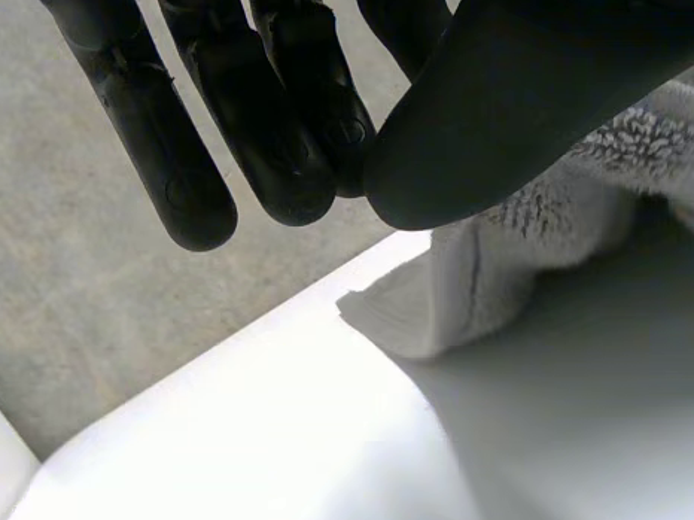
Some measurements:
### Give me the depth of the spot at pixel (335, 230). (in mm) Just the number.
656

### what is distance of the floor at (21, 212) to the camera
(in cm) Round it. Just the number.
59

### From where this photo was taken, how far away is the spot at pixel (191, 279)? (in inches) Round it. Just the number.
25

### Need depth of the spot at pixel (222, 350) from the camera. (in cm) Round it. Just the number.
60

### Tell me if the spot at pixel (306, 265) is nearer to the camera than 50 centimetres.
no

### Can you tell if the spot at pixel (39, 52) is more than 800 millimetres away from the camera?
no

